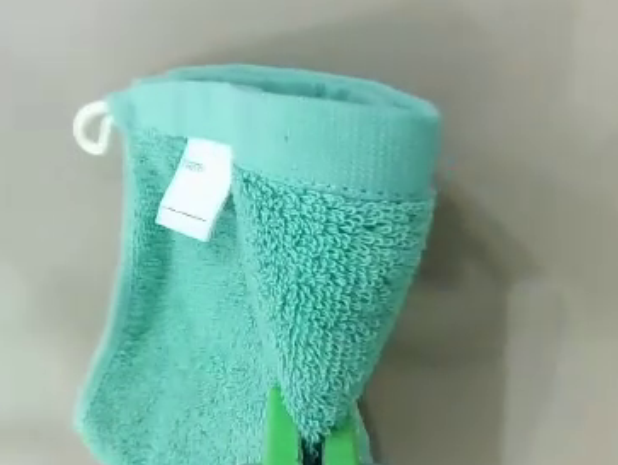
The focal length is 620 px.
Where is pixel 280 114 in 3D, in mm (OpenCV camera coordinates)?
(-6, -23, 122)

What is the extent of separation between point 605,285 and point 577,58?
0.074m

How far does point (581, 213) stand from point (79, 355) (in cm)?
25.2

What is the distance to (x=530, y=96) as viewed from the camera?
0.626ft

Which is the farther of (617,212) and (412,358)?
(412,358)

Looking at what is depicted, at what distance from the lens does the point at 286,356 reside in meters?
0.127

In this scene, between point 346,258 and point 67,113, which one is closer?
point 346,258

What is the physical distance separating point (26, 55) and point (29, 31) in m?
0.013

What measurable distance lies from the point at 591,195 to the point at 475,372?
0.074 meters

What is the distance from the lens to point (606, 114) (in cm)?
17.9

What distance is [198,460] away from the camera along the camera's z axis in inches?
8.19

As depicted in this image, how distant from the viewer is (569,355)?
0.633 feet

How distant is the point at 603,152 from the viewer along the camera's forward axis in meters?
0.181

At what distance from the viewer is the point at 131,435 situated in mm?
226

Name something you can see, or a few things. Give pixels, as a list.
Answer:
- towel (263, 292)

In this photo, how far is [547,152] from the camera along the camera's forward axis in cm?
19.0

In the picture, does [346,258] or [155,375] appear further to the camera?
[155,375]

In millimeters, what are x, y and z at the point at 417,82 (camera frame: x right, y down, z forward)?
(38, -52, 208)
